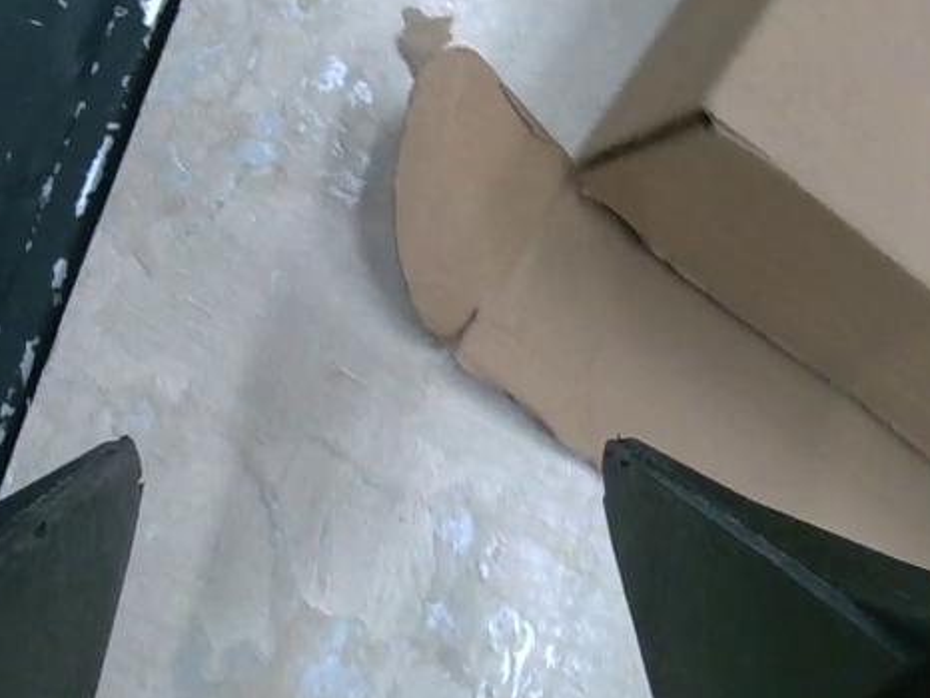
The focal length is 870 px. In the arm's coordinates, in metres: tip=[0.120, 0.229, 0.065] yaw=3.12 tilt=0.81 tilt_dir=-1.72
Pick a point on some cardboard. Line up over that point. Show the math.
Cardboard: at (929, 194)
Going straight down, the gripper lands at: (340, 389)
Gap right in the image ≈ 0.101 m
Gap up in the image ≈ 0.041 m
Image right, in the arm's axes = (cos(yaw), sin(yaw)) = (cos(3.12), sin(3.12)) = (-1.000, 0.022)
Image up, in the arm's axes = (-sin(yaw), cos(yaw)) = (-0.022, -1.000)
Move = gap right × image right + gap up × image up = 0.101 × (-1.000, 0.022) + 0.041 × (-0.022, -1.000) = (-0.102, -0.039) m
Target = tip + move = (0.120, 0.229) + (-0.102, -0.039) = (0.018, 0.190) m
Length of the move = √((-0.102)² + (-0.039)²) = 0.109 m
Lined up before moving (within 0.02 m)? 0.109 ≥ 0.02, so no
